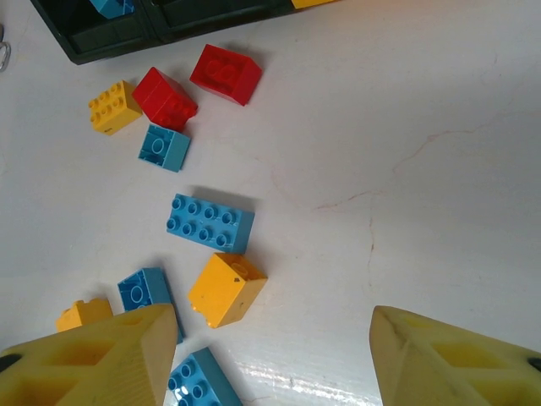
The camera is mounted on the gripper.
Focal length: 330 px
Query: Measure the width of the blue lego at (221, 227) from the image.
A. 3.0 cm B. 4.8 cm C. 7.6 cm D. 12.0 cm
Result: A. 3.0 cm
Query: the red lego at (228, 74) how wide
A. 3.3 cm B. 1.6 cm
Result: A. 3.3 cm
Query: How wide is the yellow-orange lego at (230, 282) from the gripper's point of view?
A. 4.0 cm B. 5.8 cm
Result: A. 4.0 cm
Query: Is the red lego at (228, 74) or the yellow-orange lego at (230, 282) the nearer one?
A. the red lego B. the yellow-orange lego
Result: B. the yellow-orange lego
